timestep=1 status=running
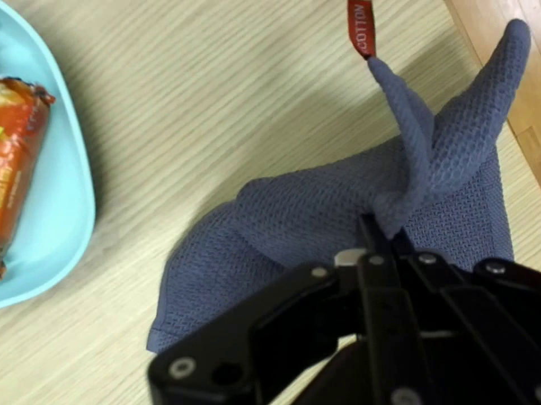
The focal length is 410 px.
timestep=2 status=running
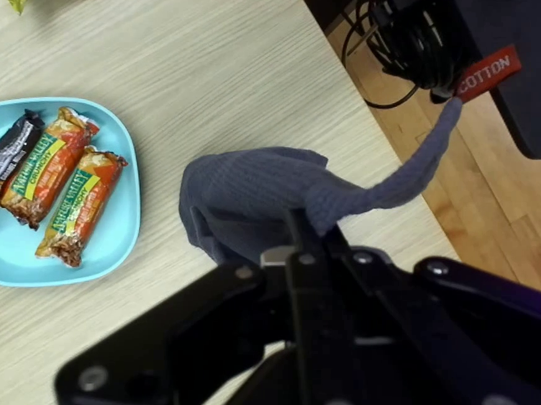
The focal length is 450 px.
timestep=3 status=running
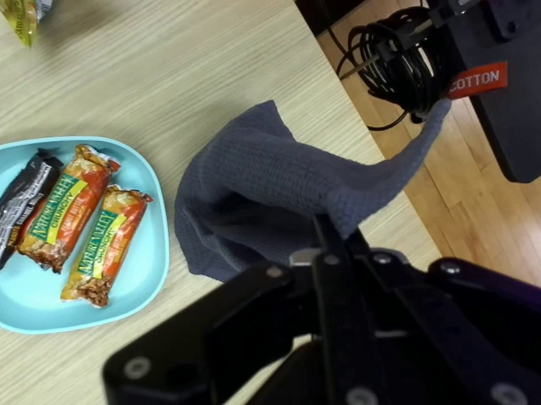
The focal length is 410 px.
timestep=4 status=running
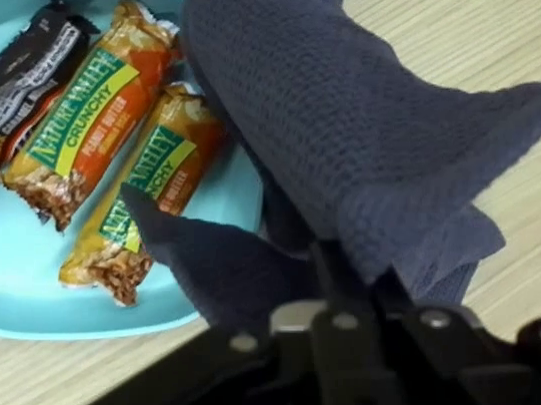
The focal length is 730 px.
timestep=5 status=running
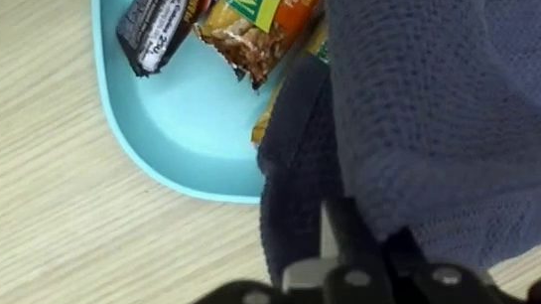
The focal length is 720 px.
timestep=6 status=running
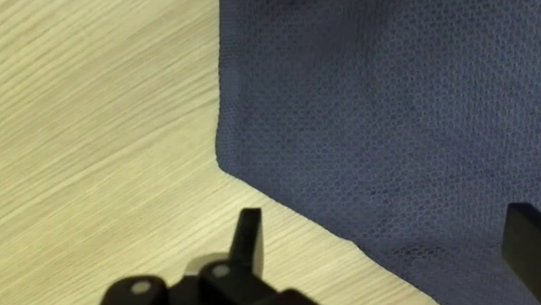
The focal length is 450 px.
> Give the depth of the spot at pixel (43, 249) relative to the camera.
Depth: 38.2 centimeters.
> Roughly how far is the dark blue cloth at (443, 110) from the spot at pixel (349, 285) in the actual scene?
Estimated: 16.6 centimeters.
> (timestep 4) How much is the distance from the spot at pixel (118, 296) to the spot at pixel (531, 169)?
approx 27.8 centimeters
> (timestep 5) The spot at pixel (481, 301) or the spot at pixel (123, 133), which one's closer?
Closer: the spot at pixel (481, 301)
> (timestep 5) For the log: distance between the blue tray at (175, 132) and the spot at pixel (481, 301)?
Somewhere around 27.7 centimeters.
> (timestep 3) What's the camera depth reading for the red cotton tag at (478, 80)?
The camera is 42.5 centimeters from the red cotton tag at (478, 80).
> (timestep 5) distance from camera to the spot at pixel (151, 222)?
The depth is 39.7 centimeters.
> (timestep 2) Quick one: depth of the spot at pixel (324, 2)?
It's 84.5 centimeters away.
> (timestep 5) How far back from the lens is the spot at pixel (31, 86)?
The camera is 36.8 centimeters from the spot at pixel (31, 86).
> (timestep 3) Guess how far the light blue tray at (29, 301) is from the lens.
Close to 40.8 centimeters.
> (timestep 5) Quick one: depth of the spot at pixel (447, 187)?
15.6 centimeters or so.
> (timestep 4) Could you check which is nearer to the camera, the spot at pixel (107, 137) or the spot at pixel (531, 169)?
The nearer one is the spot at pixel (107, 137).
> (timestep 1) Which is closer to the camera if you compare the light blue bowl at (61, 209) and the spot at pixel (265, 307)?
The nearer one is the spot at pixel (265, 307).
